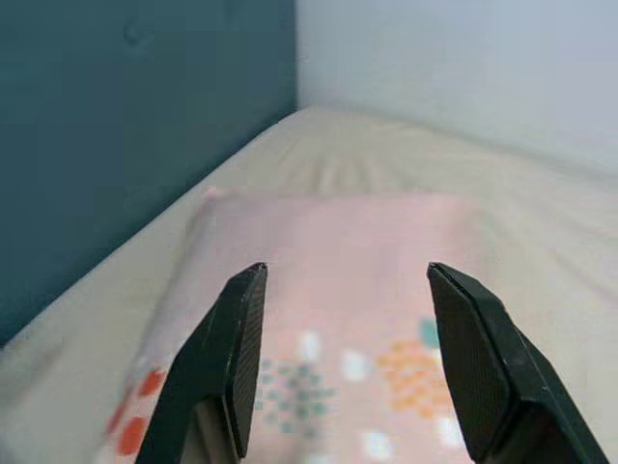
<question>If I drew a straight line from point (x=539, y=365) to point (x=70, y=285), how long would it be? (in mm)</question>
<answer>652 mm.</answer>
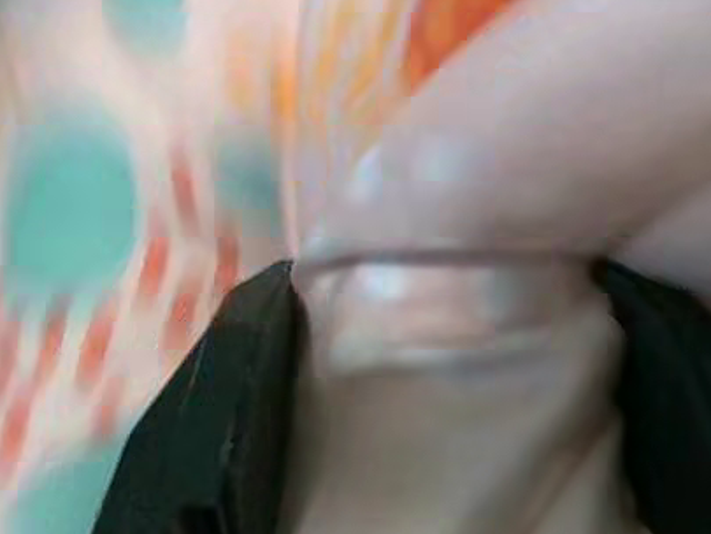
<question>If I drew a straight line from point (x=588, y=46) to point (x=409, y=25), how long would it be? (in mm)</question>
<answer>33 mm.</answer>
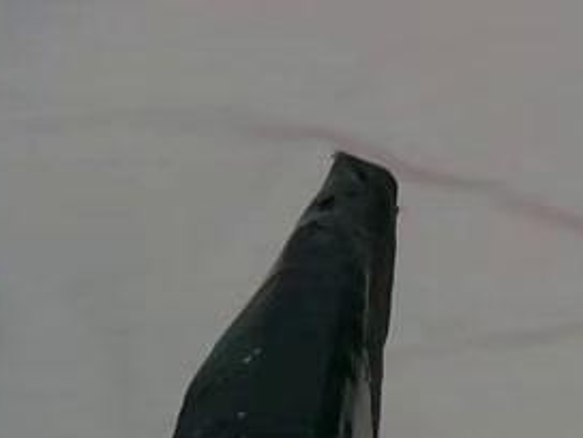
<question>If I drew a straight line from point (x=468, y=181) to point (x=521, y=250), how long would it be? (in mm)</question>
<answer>58 mm.</answer>
